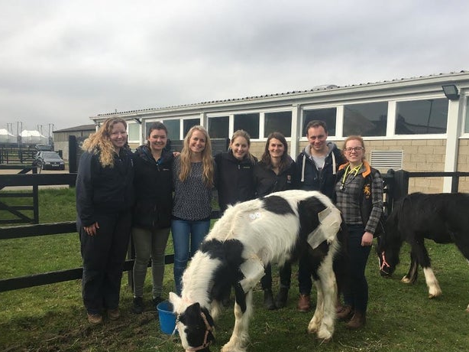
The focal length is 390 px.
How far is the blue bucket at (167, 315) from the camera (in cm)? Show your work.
Opposite edges: (164, 300), (169, 335)
Real size ≈ 36.4 cm
Apparent size = √((169 − 164)² + (335 − 300)²) = 35 px
Distance from the camera = focal length × real size ÷ apparent size = 390 × 36.4 ÷ 35 = 405.6 cm
